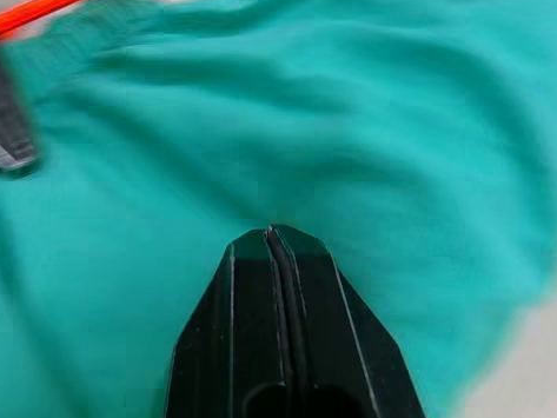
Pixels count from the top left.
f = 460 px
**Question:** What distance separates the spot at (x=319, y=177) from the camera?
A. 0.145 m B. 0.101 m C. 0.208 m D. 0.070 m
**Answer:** B

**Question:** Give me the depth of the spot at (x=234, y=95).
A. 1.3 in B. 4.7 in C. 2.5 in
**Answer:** B

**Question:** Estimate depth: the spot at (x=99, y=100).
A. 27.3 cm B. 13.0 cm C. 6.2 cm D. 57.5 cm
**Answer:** B

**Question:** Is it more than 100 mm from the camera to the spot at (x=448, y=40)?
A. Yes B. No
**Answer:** A

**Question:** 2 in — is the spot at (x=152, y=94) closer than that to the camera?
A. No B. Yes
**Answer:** A

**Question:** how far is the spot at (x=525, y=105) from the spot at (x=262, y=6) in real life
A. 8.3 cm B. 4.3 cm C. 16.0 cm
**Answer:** A

